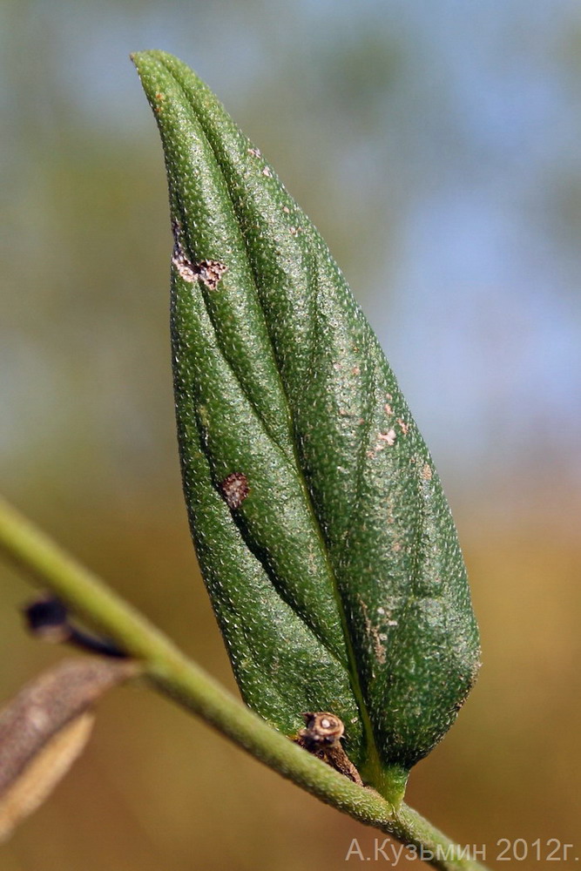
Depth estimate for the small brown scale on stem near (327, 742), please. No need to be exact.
About 5 cm from the camera.
